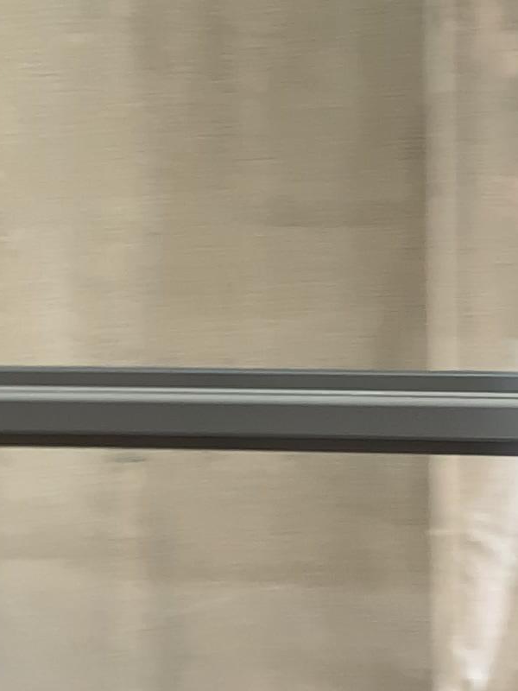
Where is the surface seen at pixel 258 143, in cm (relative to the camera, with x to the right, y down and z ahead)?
(0, -26, 176)

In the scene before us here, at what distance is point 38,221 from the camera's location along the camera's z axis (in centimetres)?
182

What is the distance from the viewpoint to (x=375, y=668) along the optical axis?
72.9 inches

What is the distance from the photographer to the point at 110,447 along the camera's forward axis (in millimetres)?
1749

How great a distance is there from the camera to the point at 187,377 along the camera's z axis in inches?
55.6

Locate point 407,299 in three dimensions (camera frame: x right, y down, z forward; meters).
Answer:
(0.19, -0.06, 1.77)

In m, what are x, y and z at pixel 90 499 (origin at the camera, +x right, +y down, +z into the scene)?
(-0.22, 0.20, 1.88)

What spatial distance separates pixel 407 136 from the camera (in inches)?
67.8

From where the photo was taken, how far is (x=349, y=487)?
1811 millimetres

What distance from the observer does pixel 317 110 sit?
5.70 feet

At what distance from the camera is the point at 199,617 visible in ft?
6.18

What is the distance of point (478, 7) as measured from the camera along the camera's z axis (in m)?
1.83
